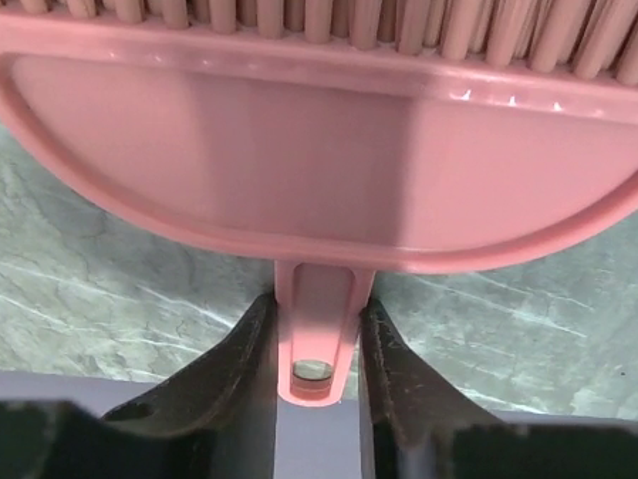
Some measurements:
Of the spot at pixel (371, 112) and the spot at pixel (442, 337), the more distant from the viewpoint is the spot at pixel (442, 337).
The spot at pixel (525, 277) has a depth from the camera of 13.5 centimeters.
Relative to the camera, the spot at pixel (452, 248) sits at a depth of 10.9 centimeters.
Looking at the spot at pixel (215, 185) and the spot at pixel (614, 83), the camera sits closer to the spot at pixel (614, 83).
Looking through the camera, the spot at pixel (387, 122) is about 8.8 centimeters away.
